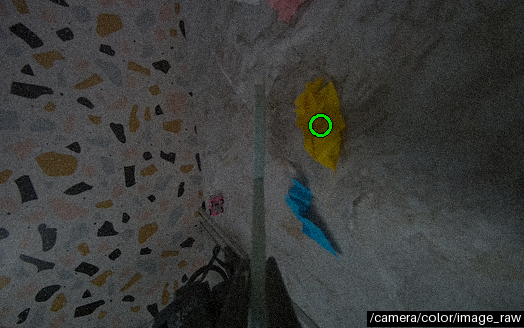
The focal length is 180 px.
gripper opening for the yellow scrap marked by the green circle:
3.8 centimeters
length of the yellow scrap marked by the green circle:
8.0 centimeters
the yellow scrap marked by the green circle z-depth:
17.1 centimeters
